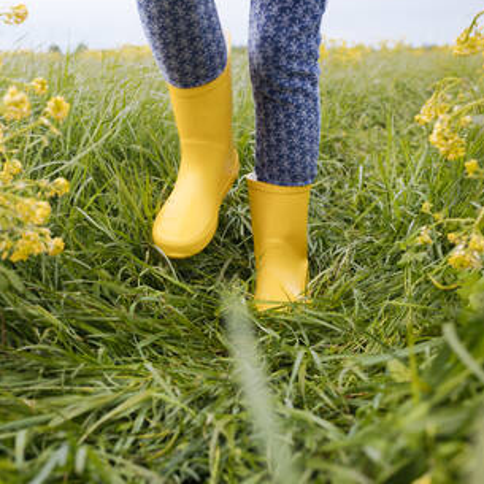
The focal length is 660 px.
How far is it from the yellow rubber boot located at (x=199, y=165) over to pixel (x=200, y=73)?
Roughly 12.1 centimetres.
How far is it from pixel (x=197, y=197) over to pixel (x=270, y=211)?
Roughly 9.1 centimetres.
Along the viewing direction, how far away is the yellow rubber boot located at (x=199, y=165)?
Roughly 82.9 centimetres.
